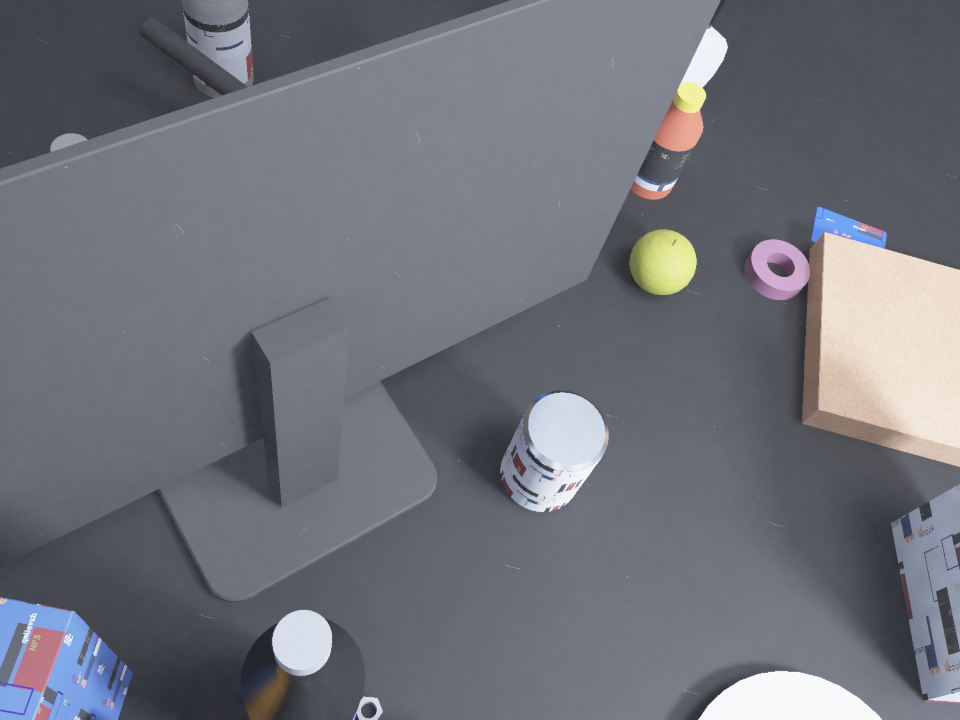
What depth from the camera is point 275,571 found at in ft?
2.538

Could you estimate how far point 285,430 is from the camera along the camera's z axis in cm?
66.4

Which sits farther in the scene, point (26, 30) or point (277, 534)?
point (26, 30)

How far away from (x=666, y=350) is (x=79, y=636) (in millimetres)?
612

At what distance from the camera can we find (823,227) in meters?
1.067

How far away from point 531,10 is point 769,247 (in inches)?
24.49

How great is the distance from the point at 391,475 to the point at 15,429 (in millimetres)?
368

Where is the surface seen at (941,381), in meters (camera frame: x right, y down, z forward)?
(0.474, 0.022, 0.947)

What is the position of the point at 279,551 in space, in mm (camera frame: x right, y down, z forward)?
(-170, 162, 782)

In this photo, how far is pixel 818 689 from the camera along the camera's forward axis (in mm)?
793

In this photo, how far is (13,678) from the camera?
52.3cm

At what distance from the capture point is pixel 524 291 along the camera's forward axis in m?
0.780

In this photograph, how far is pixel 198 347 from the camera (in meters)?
0.556

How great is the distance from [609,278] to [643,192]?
0.406 ft

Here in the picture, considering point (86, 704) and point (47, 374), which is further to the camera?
point (86, 704)

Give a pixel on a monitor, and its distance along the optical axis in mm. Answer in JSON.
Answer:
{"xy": [284, 229], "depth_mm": 505}

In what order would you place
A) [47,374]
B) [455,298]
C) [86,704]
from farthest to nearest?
[455,298] → [86,704] → [47,374]

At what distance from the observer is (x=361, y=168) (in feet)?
1.637
